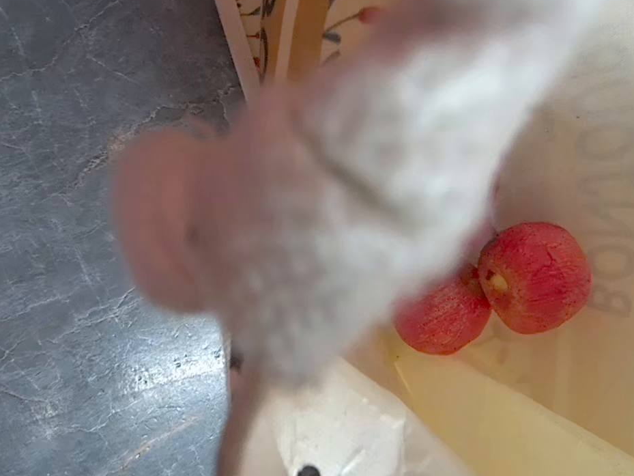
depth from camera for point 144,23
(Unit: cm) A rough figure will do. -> approx. 24cm
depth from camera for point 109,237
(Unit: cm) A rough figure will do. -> approx. 25cm
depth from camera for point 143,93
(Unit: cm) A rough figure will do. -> approx. 24cm
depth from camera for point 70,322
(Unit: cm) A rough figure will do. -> approx. 26cm
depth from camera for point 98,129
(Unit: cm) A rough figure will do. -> approx. 24cm
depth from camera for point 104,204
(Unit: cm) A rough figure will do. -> approx. 25cm
